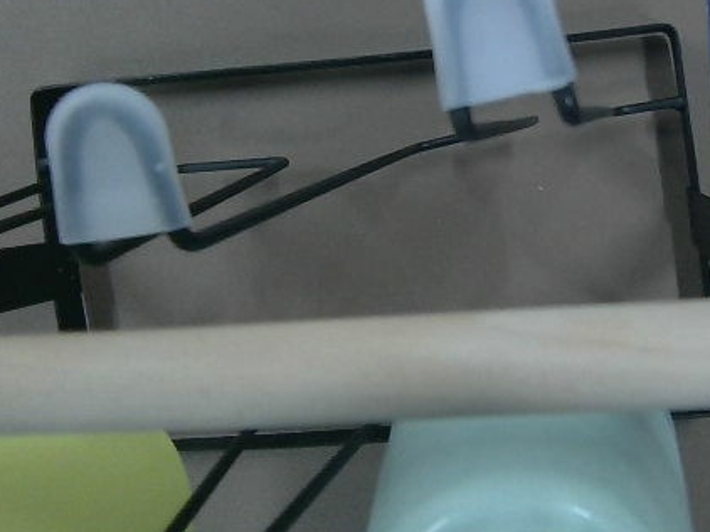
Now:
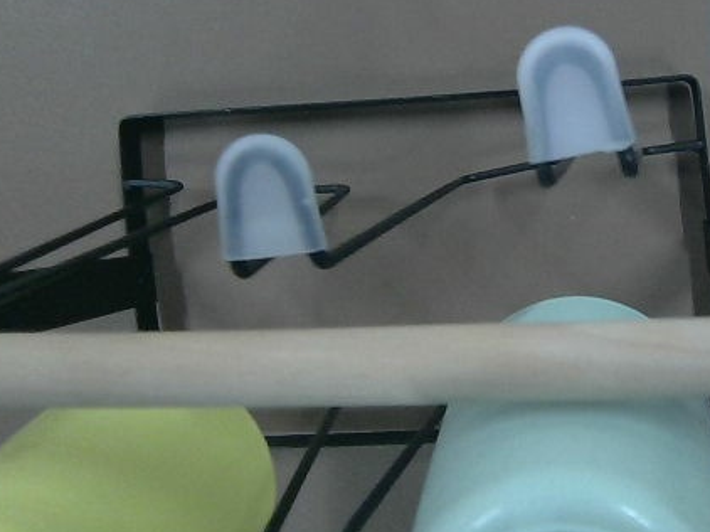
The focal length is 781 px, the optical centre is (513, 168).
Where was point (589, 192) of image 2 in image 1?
[557, 159]
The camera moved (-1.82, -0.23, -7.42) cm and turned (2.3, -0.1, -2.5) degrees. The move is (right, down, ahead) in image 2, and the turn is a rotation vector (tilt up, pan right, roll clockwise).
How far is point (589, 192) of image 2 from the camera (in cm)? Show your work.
Same point in image 1: (557, 159)
Lens distortion: small
With the camera's turn undone = (557, 159) rotated by (-2.3, 0.1, 2.5) degrees = (558, 192)
Shift in x = 558 - 589 = -31 px
Pixels from centre = 558 - 513 = 45 px
Depth = (focal length * move right - pixels from centre * move ahead) / shift = (781 * (-1.82) - 45 * (-7.42)) / (-31) = (-1421.42 - (-333.9)) / (-31) = -1087.52 / (-31) = 35.1 cm
